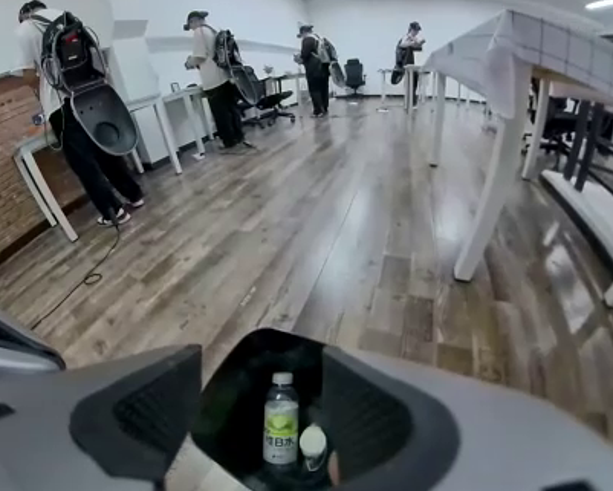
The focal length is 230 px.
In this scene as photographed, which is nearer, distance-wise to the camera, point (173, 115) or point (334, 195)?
point (334, 195)

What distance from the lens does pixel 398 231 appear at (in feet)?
3.193

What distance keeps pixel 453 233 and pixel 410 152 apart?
1.107 meters

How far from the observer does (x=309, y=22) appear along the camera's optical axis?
14.543 feet

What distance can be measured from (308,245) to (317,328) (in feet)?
1.239

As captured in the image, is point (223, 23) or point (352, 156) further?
point (223, 23)

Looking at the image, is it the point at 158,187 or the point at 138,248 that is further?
the point at 158,187

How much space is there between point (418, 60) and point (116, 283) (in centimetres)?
663.8

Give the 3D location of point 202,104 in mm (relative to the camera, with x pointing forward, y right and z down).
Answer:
(2627, -1363, -1940)

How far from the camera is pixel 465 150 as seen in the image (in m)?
1.777

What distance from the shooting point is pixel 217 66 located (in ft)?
6.020

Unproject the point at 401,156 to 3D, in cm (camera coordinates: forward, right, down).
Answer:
(169.6, 74.4, -66.7)

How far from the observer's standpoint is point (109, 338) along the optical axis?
23.62 inches

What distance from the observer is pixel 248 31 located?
293.7cm

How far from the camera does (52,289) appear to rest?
76.5 cm

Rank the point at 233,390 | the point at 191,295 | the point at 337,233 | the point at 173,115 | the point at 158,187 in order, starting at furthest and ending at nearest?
the point at 173,115 → the point at 158,187 → the point at 337,233 → the point at 191,295 → the point at 233,390

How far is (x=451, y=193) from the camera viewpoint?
47.42 inches

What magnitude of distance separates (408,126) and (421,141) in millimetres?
700

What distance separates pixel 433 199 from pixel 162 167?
254.8cm

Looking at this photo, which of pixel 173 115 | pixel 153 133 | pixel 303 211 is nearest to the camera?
pixel 303 211

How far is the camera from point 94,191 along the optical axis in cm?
104.4

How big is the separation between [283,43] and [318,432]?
5.836 metres

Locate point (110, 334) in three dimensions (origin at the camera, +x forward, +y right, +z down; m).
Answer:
(0.616, -0.675, 0.331)
